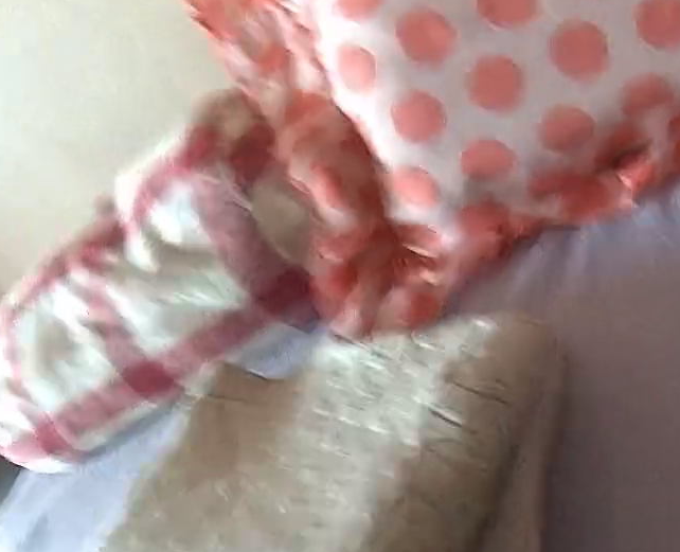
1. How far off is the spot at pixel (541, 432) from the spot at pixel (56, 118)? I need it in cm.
52.3 centimeters
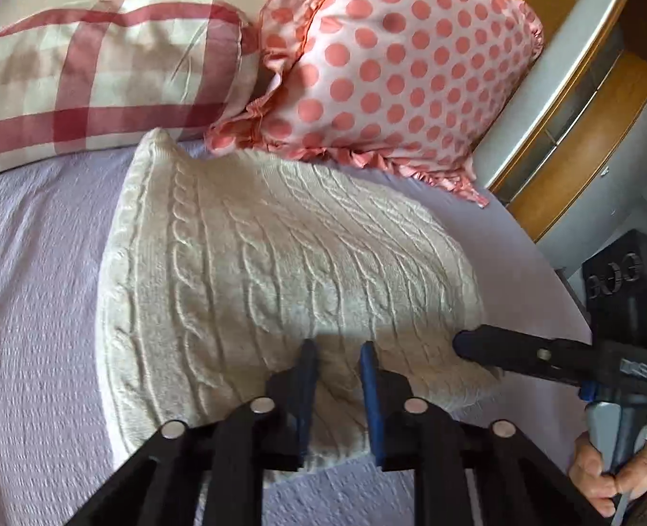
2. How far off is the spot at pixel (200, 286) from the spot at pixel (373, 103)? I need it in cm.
30.0 centimeters
